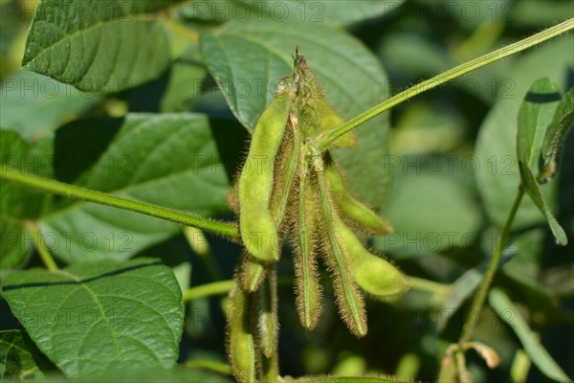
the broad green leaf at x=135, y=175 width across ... 4.0 centimeters.
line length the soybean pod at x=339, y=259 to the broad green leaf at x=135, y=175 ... 9.4 centimeters.
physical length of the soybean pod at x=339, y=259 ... 4.8 centimeters.
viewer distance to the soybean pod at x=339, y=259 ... 30.1 centimeters.
